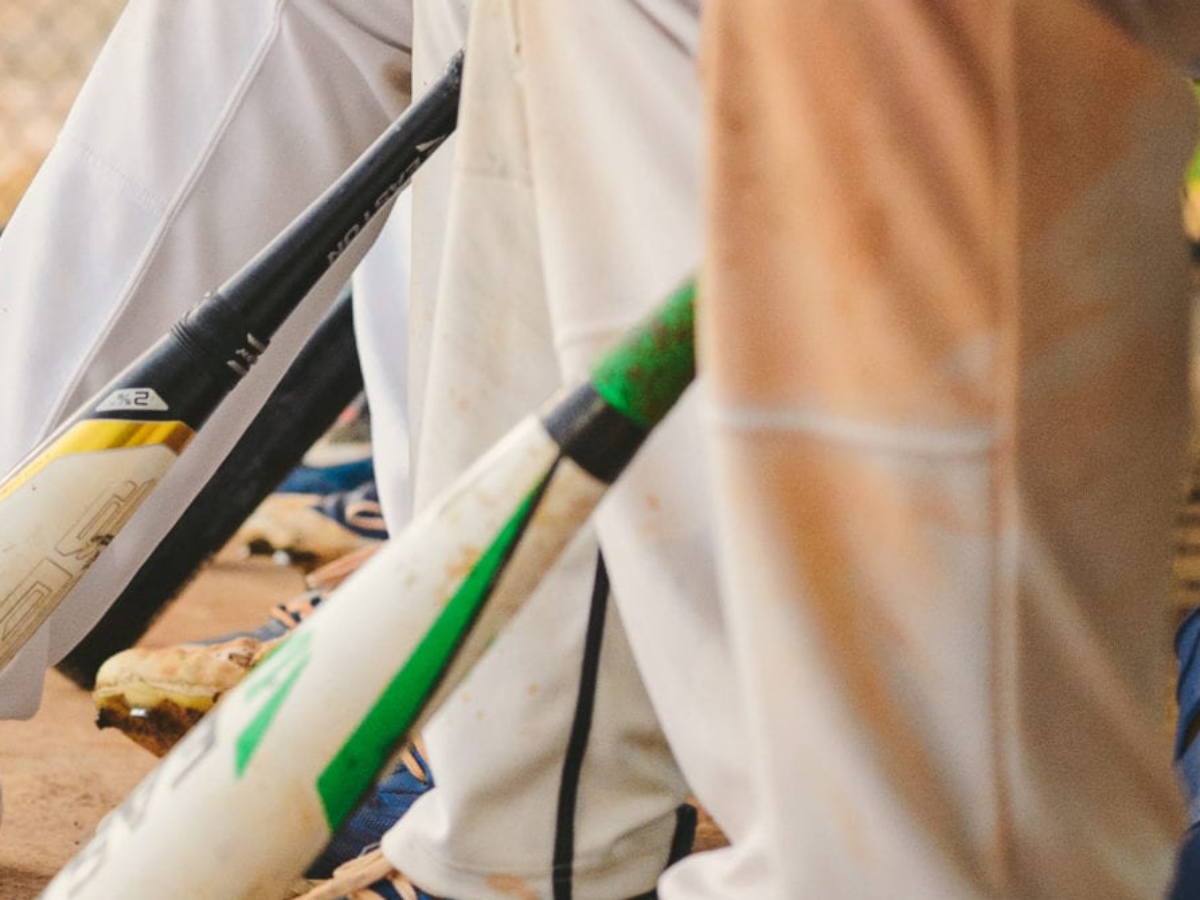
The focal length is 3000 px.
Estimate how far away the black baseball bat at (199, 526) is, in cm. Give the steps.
Edges: (356, 335), (86, 688)
Actual size ≈ 33.5 cm
Size in the image = √((356 - 86)² + (688 - 335)²) = 444 px
Depth = focal length · actual size / size in the image = 3000 · 33.5 / 444 = 226.4 cm
